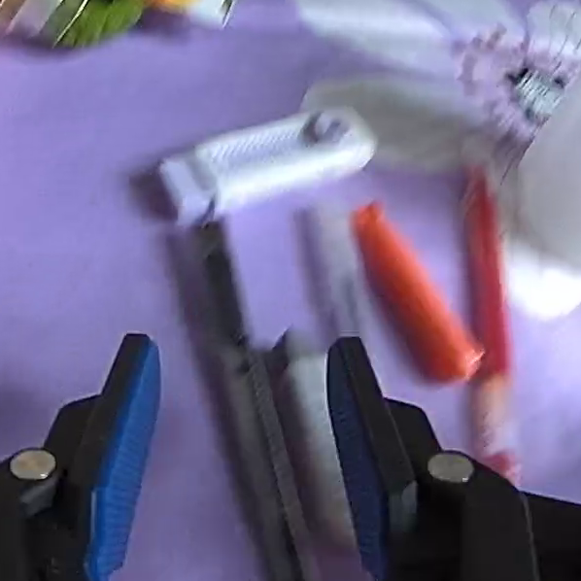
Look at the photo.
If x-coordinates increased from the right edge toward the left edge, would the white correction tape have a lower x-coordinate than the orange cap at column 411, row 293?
no
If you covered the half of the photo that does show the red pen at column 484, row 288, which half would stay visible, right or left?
left
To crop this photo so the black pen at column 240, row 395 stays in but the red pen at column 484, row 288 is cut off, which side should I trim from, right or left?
right
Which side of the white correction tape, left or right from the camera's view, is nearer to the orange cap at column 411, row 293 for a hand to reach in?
right
